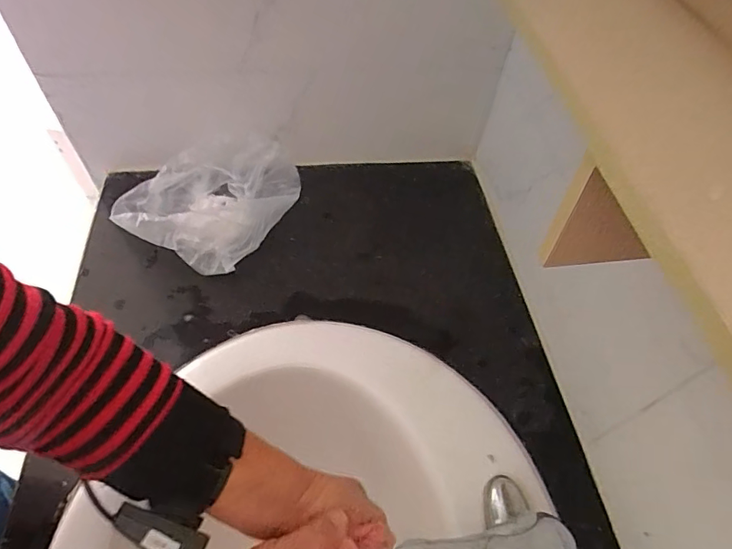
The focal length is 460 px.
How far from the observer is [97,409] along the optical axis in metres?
0.328

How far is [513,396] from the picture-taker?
50.0 cm

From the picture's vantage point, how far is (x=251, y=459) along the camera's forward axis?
0.358 m

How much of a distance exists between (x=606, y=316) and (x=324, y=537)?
14.54 inches

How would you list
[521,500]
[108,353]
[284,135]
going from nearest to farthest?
[108,353], [521,500], [284,135]

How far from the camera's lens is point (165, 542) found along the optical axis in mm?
333

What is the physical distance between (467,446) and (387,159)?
42.8cm

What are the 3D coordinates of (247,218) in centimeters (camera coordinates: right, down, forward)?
(-13.9, -6.5, 54.0)

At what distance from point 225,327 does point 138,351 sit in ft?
0.620

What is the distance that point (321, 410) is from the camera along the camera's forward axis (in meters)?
0.485

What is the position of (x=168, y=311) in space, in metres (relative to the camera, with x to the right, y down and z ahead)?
(-0.235, 0.044, 0.551)

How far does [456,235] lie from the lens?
0.626m

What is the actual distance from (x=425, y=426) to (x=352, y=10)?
451mm

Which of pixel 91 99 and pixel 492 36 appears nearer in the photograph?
pixel 492 36

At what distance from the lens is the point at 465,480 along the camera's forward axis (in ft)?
1.452

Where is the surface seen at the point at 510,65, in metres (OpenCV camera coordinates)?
(0.174, -0.251, 0.556)

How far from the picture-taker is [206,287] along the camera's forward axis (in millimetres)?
556

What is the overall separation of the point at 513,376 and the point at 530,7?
1.230 feet

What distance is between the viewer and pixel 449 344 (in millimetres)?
533

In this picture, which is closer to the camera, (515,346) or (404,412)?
(404,412)

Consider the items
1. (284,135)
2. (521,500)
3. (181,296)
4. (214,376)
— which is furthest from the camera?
(284,135)

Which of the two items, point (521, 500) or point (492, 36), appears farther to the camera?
point (492, 36)

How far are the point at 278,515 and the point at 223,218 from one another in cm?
31.9
